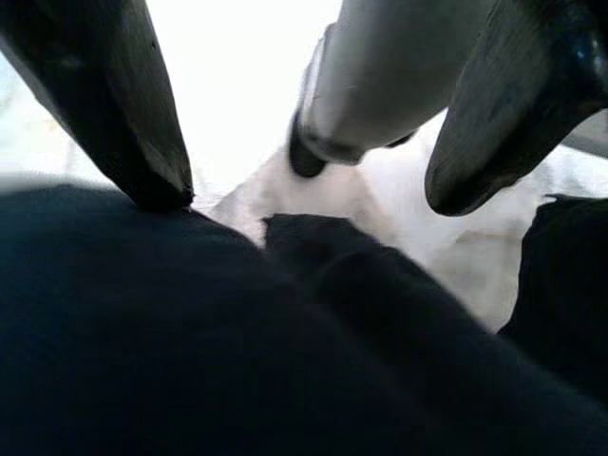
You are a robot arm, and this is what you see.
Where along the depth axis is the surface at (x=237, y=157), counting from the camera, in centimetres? 57.0
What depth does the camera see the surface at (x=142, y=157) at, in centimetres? 6.9
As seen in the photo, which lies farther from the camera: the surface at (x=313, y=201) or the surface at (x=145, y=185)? surface at (x=313, y=201)
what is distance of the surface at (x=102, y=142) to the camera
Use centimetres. 6.4
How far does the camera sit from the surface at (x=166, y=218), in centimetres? 8.8
